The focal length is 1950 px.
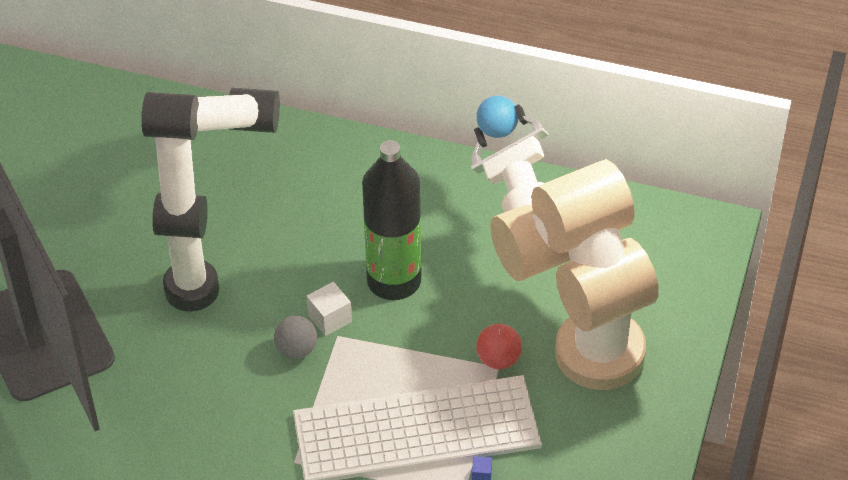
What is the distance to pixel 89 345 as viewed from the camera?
3045mm

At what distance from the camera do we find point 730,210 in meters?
3.227

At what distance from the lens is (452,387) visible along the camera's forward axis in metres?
2.982

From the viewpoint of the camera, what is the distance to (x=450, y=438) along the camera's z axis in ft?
9.574

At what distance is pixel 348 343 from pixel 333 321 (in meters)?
0.042

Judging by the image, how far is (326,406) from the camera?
9.716 ft

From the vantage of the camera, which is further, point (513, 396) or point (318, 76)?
point (318, 76)

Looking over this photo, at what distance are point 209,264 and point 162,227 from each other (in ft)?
0.580

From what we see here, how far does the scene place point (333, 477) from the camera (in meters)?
2.883

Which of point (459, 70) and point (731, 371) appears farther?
point (731, 371)

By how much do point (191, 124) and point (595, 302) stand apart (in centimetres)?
64.2

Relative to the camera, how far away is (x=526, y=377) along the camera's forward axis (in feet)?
9.877

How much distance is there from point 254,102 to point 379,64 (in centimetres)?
34.8

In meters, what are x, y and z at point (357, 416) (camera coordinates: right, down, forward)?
(-0.100, 0.267, 2.945)

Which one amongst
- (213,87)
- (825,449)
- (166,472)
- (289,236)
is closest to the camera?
(166,472)

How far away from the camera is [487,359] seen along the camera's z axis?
2984 millimetres

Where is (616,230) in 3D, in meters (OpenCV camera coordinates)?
(0.283, -0.014, 2.870)
